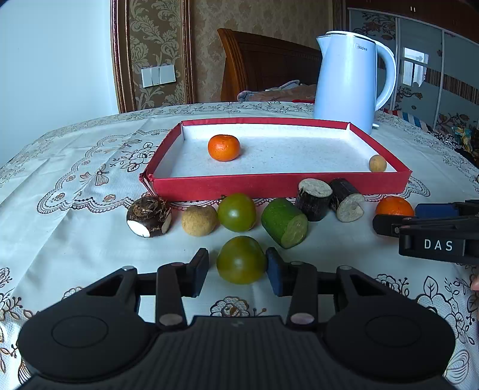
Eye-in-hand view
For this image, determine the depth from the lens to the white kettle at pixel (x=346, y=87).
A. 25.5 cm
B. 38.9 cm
B. 38.9 cm
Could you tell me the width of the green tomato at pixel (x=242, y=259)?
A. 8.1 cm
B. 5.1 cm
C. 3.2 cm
C. 3.2 cm
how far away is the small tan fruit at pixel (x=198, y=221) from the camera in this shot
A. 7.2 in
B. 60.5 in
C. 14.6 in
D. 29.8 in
A. 7.2 in
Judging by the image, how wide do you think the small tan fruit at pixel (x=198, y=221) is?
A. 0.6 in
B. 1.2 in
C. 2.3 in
B. 1.2 in
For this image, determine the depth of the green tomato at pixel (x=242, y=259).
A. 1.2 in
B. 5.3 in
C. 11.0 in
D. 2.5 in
B. 5.3 in
